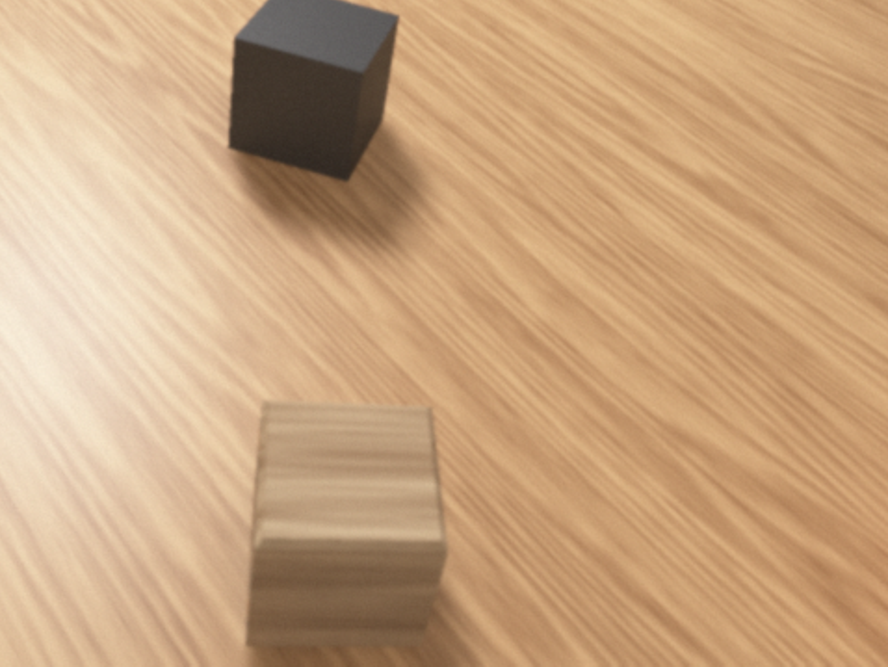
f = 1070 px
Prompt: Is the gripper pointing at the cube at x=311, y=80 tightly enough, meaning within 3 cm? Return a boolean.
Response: False

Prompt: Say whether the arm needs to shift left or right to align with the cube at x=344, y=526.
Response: Left

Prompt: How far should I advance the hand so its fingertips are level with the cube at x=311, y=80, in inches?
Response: 7.9 in

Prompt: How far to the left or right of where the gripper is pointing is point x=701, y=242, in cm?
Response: Right 8.1 cm

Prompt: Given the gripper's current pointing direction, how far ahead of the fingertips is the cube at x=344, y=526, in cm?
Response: 6.9 cm

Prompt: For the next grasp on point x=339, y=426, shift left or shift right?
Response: Left

